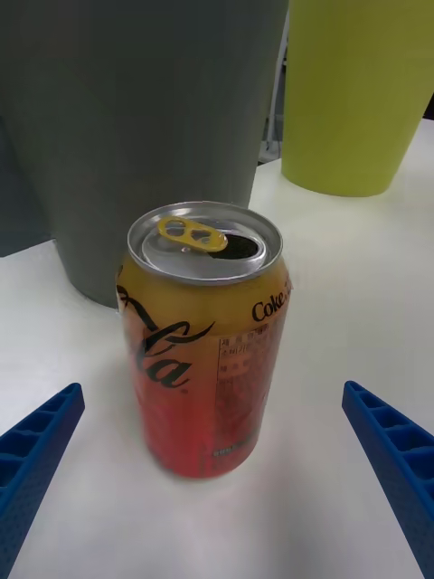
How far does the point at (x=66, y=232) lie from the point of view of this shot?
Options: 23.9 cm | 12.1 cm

23.9 cm

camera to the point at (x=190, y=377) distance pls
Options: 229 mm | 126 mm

126 mm

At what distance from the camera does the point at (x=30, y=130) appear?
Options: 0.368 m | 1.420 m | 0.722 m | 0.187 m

0.187 m

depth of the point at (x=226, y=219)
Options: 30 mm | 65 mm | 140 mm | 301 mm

140 mm

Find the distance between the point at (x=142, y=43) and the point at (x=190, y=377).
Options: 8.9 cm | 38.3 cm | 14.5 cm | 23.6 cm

14.5 cm

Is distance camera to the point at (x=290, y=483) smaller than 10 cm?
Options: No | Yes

No

